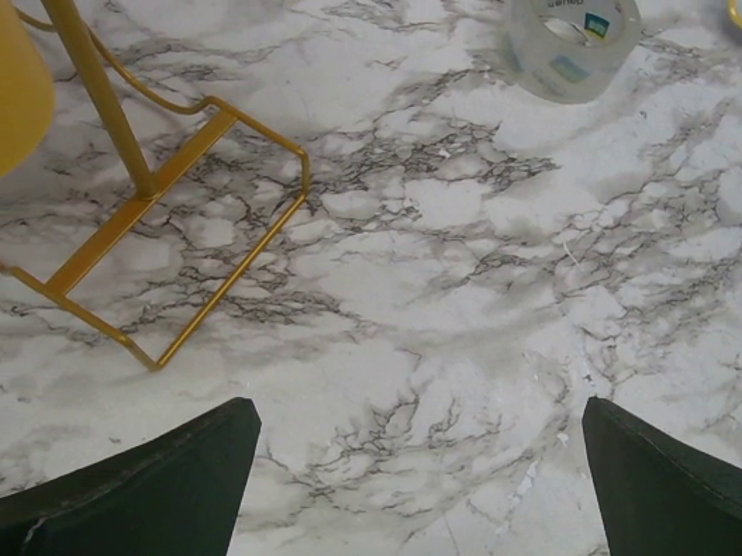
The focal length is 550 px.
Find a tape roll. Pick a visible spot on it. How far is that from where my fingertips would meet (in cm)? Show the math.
Where the fingertips would meet: at (420, 410), depth: about 14.9 cm
Tape roll: at (570, 44), depth: about 41.4 cm
Forward = object depth - fingertip depth = 41.4 - 14.9 = 26.5 cm
Right of the fingertips: about 10.2 cm
Down from the fingertips: about -24.3 cm
Straight-line distance = sqrt(forward^2 + right^2 + down^2) = sqrt(26.5^2 + 10.2^2 + (-24.3)^2) = 37.4 cm
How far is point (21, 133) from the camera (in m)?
0.158
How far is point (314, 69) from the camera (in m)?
0.411
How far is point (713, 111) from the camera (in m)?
0.486
